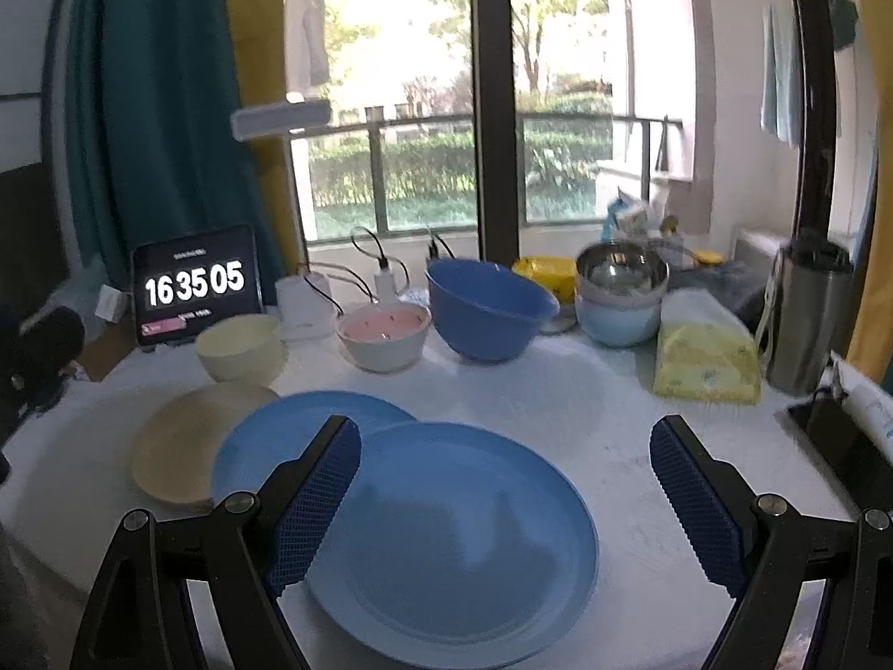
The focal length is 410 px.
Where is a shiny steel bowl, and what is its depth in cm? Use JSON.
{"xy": [621, 268], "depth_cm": 51.8}
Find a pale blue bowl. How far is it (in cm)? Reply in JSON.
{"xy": [618, 318], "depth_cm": 46.5}
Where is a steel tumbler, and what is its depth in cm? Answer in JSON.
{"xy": [808, 318], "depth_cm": 33.5}
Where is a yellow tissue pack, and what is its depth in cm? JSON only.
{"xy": [708, 365], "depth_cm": 38.6}
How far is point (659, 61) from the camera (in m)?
1.95
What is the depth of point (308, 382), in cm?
45.6
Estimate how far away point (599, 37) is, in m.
1.88
